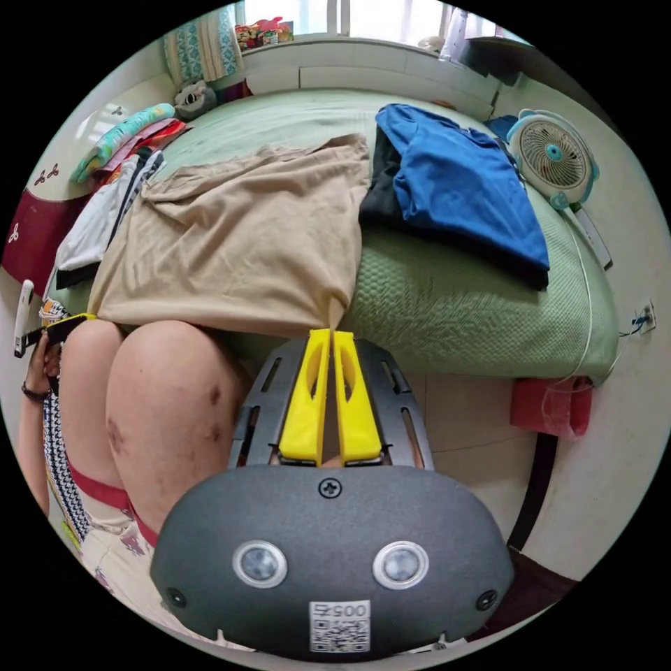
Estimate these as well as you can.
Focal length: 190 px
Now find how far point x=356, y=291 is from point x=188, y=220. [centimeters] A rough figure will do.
26 centimeters
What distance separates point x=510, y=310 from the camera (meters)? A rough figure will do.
0.20 meters
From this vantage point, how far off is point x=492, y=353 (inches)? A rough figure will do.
8 inches
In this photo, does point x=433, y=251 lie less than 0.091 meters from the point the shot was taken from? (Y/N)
N
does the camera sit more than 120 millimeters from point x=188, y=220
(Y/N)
Y
